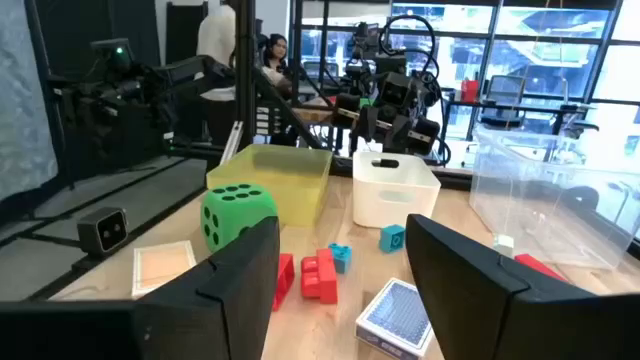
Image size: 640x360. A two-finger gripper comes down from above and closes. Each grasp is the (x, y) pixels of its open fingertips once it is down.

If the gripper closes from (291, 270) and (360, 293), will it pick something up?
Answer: No

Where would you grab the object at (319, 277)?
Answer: [[288, 293], [348, 295]]

